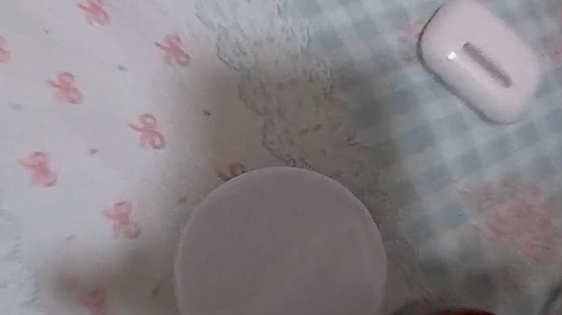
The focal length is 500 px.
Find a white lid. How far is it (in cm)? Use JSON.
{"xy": [283, 265], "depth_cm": 15.2}
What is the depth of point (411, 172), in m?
0.197
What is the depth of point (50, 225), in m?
0.184
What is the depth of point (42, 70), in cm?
19.0
